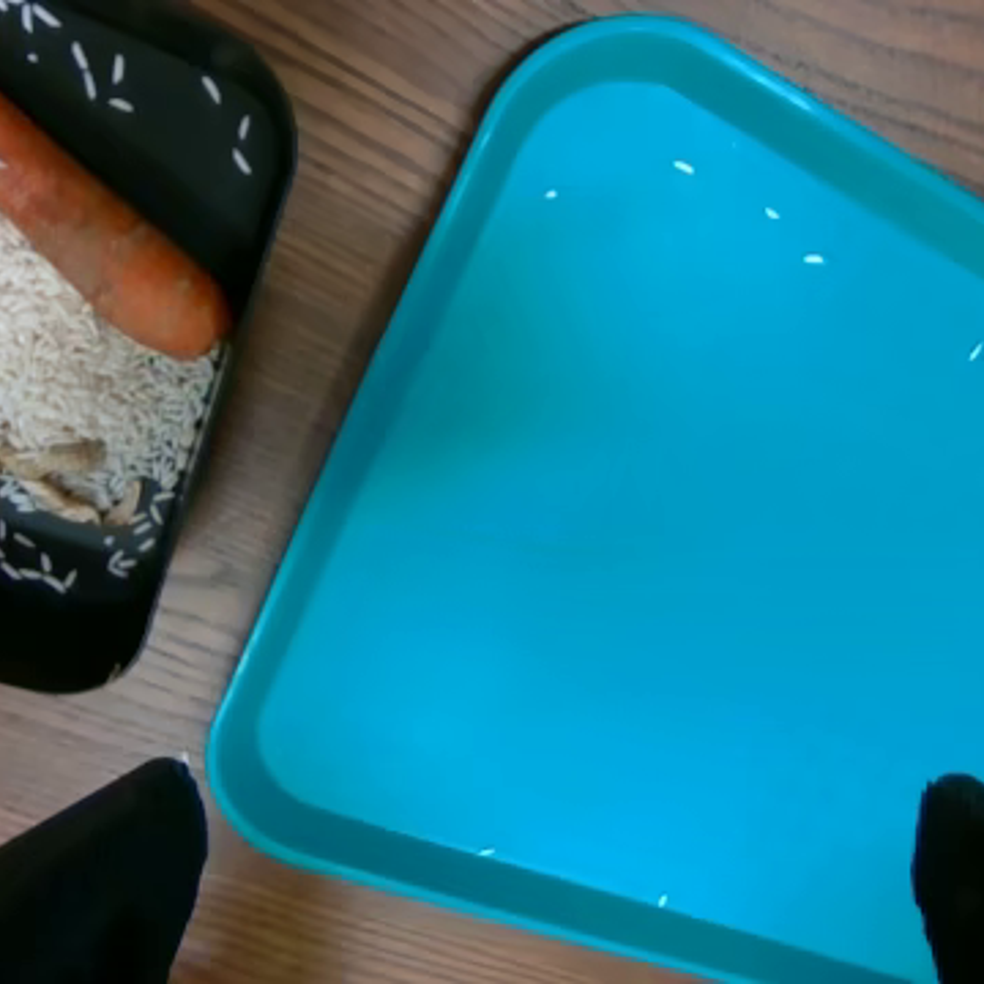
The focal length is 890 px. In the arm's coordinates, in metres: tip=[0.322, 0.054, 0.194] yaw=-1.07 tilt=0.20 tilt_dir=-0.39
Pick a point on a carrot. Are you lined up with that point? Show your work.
Carrot: pixel (151, 291)
Spot straight below the gripper: (459, 398)
Offset right in the image ≈ -0.080 m
Offset up in the image ≈ 0.037 m
Image right, in the arm's axes = (cos(yaw), sin(yaw)) = (cos(-1.07), sin(-1.07)) = (0.480, -0.877)
Image up, in the arm's axes = (-sin(yaw), cos(yaw)) = (0.877, 0.480)
Move = offset right × image right + offset up × image up = -0.080 × (0.480, -0.877) + 0.037 × (0.877, 0.480) = (-0.006, 0.088) m
Target = tip + move = (0.322, 0.054) + (-0.006, 0.088) = (0.316, 0.142) m
Length of the move = √((-0.006)² + 0.088²) = 0.088 m
Lined up (within 0.02 m)? 0.088 ≥ 0.02, so no
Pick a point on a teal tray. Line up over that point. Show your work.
Teal tray: pixel (813, 520)
Spot straight below the gripper: (459, 398)
Offset right in the image ≈ 0.125 m
Offset up in the image ≈ -0.047 m
Image right, in the arm's axes = (cos(yaw), sin(yaw)) = (cos(-1.07), sin(-1.07)) = (0.480, -0.877)
Image up, in the arm's axes = (-sin(yaw), cos(yaw)) = (0.877, 0.480)
Move = offset right × image right + offset up × image up = 0.125 × (0.480, -0.877) + (-0.047) × (0.877, 0.480) = (0.019, -0.132) m
Target = tip + move = (0.322, 0.054) + (0.019, -0.132) = (0.341, -0.078) m
Length of the move = √(0.019² + (-0.132)²) = 0.133 m
Already lined up (within 0.02 m)? 0.133 ≥ 0.02, so no
